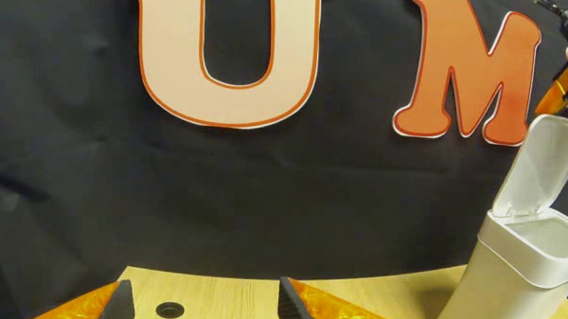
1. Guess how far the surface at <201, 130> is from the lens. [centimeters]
47.6 cm
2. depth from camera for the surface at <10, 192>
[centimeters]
34.3 cm
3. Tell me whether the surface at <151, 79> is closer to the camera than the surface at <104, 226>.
yes
